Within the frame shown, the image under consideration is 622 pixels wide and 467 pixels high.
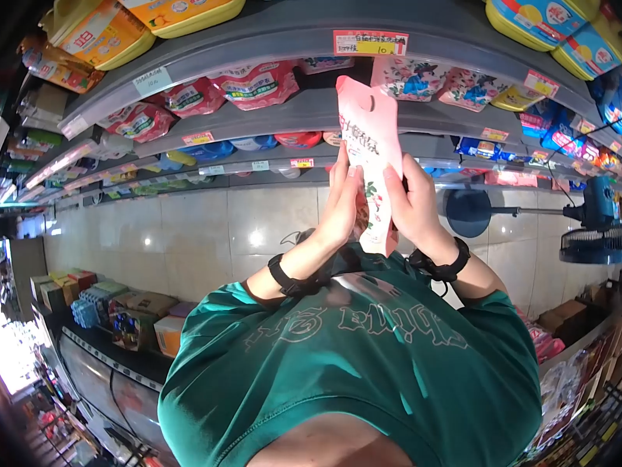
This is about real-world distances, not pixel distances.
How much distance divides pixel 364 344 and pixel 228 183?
1.308 meters

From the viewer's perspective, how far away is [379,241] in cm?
37.6

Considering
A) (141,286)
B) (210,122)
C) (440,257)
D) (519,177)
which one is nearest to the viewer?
(440,257)

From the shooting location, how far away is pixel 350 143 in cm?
32.2

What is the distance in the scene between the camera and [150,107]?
41.4 cm

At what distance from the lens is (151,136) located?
523 millimetres

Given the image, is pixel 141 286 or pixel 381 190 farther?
pixel 141 286

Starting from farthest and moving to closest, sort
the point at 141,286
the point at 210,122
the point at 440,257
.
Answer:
the point at 141,286
the point at 210,122
the point at 440,257

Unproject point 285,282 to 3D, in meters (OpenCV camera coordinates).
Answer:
(-0.040, 0.077, 0.371)

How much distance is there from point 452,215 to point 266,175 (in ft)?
3.815

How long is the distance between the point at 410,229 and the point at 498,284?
199 millimetres

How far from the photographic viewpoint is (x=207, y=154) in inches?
35.24

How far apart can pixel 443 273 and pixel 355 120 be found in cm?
25.6

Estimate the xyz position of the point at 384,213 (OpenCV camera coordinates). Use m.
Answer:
(0.105, -0.029, 0.330)

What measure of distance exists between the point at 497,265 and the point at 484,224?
34.6 centimetres

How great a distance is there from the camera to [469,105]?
43.5 centimetres

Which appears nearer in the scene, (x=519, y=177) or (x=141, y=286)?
(x=519, y=177)

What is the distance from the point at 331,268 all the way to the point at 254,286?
0.195 metres

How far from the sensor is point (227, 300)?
0.355 metres

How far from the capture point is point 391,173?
0.926 ft

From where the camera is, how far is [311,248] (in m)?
0.344

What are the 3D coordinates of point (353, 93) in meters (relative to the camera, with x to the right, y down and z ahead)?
(0.055, -0.188, 0.281)
